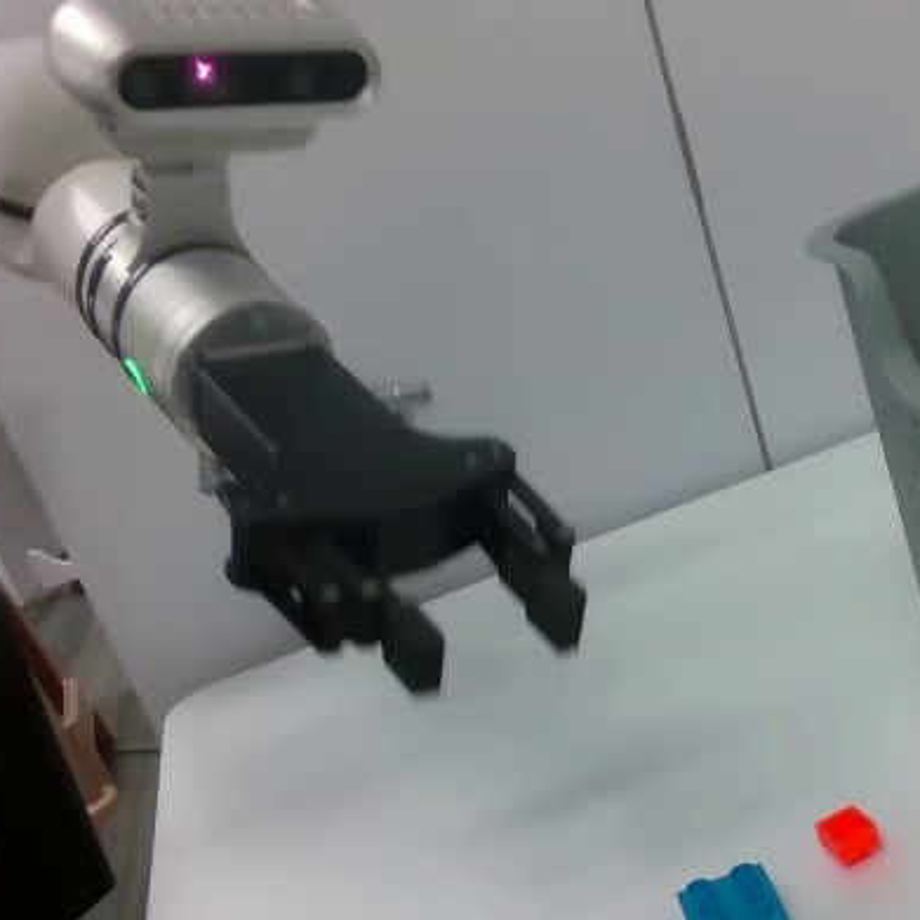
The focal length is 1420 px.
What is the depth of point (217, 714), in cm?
78.7
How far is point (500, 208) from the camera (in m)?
0.799
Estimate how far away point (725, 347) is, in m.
0.853
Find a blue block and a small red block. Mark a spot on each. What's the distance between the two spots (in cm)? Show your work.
Blue block: at (732, 911), depth ≈ 47.7 cm
Small red block: at (848, 836), depth ≈ 49.0 cm
Difference across the image ≈ 4.7 cm
Depth difference = 49.0 − 47.7 = 1.3 cm
Straight-line distance = √(difference across the image² + depth difference²) = √(4.7² + 1.3²) = 4.9 cm
